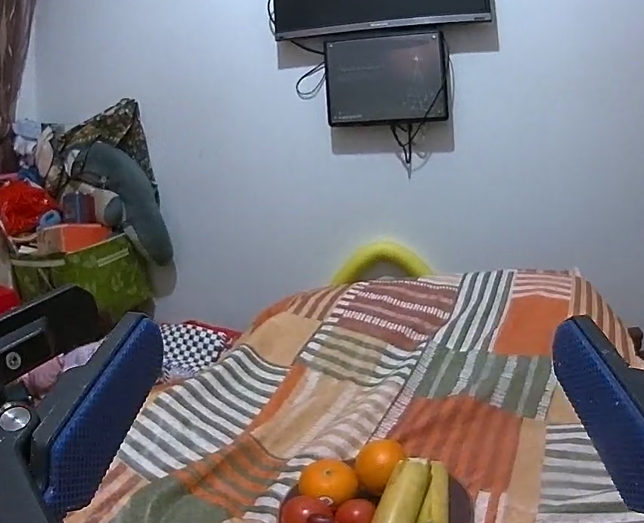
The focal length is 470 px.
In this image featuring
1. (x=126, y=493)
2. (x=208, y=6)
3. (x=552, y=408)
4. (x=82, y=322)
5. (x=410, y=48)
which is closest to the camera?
(x=82, y=322)

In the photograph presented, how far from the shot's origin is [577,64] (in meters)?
1.231

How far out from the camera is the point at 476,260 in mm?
1523

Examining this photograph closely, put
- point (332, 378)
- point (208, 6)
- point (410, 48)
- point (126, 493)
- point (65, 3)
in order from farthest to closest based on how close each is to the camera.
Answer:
point (65, 3)
point (208, 6)
point (410, 48)
point (332, 378)
point (126, 493)

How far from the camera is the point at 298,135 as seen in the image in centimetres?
157.3

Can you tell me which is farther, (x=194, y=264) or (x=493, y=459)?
(x=194, y=264)

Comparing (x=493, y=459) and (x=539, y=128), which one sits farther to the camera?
(x=539, y=128)

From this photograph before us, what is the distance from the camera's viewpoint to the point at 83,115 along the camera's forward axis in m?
1.818

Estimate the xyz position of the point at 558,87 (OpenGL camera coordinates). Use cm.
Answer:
(75.0, 53.5, -127.4)

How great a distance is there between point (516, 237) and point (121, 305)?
1.454 m

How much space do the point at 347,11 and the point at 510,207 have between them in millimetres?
832

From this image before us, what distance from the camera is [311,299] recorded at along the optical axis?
86.7 centimetres

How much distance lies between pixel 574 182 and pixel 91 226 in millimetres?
1701

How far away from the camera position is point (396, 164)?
4.944 ft

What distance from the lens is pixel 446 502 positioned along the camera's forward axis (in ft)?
1.312

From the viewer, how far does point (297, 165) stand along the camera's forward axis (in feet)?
5.266

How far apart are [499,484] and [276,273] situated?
137.5 centimetres

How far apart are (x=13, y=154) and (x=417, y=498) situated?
212.3cm

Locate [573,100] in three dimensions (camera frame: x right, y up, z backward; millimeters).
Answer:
(800, 493, -1270)

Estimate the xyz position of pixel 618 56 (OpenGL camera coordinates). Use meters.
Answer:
(0.956, 0.631, -1.176)

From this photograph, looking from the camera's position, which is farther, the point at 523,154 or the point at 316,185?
the point at 316,185

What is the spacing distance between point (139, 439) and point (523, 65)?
1423mm

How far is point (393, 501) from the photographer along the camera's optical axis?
0.385 meters
